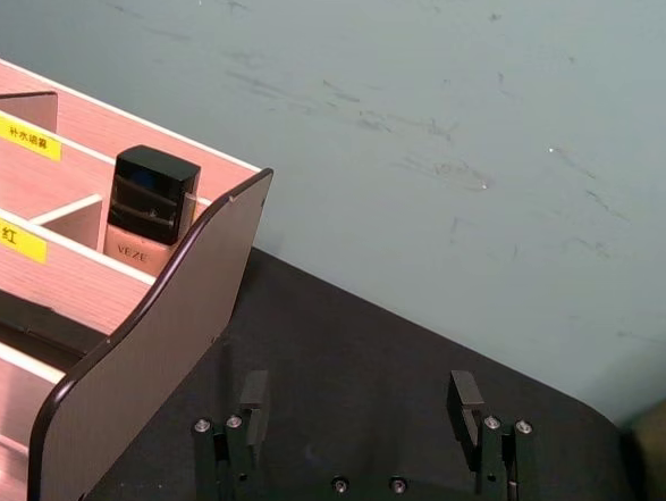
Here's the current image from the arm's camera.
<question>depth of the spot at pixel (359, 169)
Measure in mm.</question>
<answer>434</answer>
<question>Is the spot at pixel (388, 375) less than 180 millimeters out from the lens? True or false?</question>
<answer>false</answer>
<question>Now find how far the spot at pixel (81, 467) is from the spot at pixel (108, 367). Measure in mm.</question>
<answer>56</answer>
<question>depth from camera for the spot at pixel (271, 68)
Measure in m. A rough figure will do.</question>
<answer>0.42</answer>
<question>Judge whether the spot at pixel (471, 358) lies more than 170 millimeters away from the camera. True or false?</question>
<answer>true</answer>
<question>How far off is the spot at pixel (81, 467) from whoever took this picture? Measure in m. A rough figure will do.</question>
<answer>0.20</answer>
